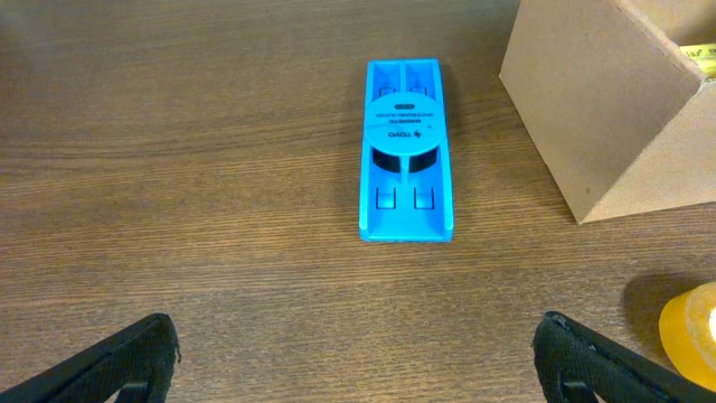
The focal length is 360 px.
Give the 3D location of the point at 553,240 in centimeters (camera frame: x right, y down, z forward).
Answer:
(11.0, 2.1, 20.6)

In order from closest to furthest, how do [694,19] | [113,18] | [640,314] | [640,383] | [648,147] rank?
[640,383]
[648,147]
[640,314]
[694,19]
[113,18]

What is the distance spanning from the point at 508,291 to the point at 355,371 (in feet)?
0.296

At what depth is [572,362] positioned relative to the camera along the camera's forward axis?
8.0 centimetres

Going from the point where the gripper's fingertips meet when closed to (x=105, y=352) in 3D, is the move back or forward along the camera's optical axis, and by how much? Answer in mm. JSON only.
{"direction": "back", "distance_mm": 24}

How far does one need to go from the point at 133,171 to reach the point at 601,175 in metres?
0.296

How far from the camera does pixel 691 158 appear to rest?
16.4cm

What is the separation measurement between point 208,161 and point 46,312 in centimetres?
13.0

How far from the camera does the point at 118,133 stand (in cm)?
28.3

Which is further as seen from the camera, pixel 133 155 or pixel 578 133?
pixel 133 155

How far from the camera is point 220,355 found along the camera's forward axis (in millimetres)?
189

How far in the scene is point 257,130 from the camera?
27.1 cm

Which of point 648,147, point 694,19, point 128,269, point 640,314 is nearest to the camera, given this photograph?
point 648,147

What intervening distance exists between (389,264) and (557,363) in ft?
0.411

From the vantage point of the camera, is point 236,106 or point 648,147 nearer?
point 648,147

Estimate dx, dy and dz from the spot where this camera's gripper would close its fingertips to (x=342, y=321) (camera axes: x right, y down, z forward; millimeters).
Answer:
(-8, 29, 97)

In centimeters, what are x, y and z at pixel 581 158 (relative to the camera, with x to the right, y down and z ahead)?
(11.8, -2.4, 19.2)

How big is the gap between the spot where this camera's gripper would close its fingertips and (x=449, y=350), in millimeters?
104

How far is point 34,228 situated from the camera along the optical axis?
242mm

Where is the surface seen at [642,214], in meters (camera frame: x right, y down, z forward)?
(0.165, 0.007, 0.209)

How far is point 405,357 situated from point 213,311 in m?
0.108

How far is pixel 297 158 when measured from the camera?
0.254 meters

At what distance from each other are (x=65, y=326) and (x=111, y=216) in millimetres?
72

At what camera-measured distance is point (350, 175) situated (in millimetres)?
242

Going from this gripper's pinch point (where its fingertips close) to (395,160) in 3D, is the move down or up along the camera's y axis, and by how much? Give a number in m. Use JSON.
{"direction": "up", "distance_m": 0.059}

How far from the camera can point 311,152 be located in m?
0.255

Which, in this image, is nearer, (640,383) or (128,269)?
(640,383)
